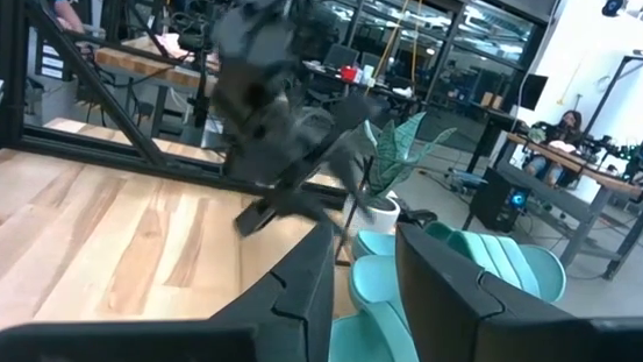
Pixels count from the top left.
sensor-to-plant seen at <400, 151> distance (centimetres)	62.1
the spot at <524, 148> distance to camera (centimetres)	355.5
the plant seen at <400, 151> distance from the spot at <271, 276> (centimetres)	57.0
